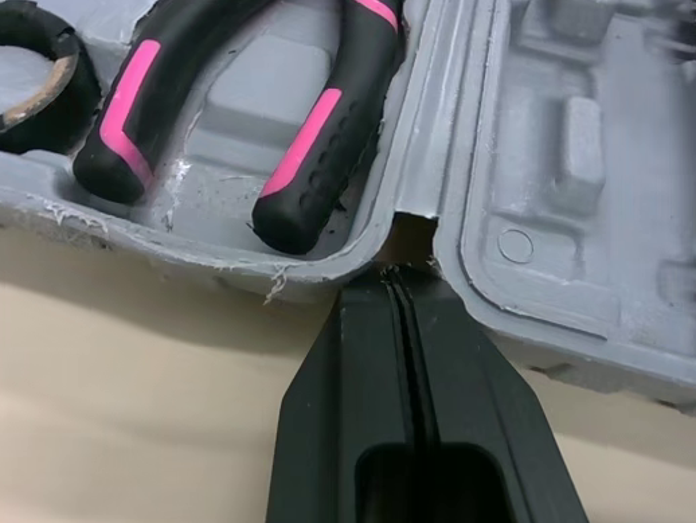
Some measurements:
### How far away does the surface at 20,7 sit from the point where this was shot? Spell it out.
one hundred eleven millimetres

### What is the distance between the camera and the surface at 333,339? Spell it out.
seventy-seven millimetres

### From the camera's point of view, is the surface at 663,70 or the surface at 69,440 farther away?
the surface at 663,70

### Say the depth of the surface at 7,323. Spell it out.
one hundred one millimetres

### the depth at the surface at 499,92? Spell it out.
one hundred eleven millimetres

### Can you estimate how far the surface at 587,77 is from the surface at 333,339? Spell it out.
ninety-six millimetres

